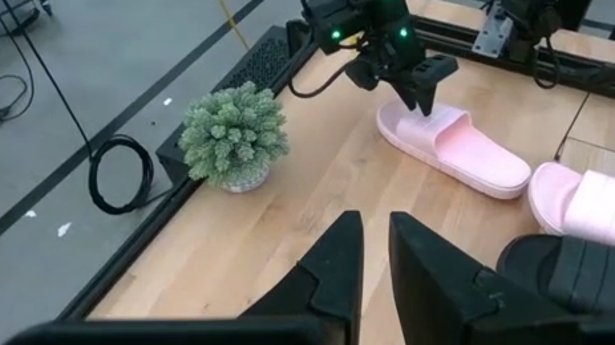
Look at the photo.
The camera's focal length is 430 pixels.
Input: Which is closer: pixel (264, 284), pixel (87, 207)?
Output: pixel (264, 284)
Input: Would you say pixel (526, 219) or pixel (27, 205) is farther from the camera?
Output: pixel (27, 205)
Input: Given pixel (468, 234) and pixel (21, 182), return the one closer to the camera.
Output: pixel (468, 234)
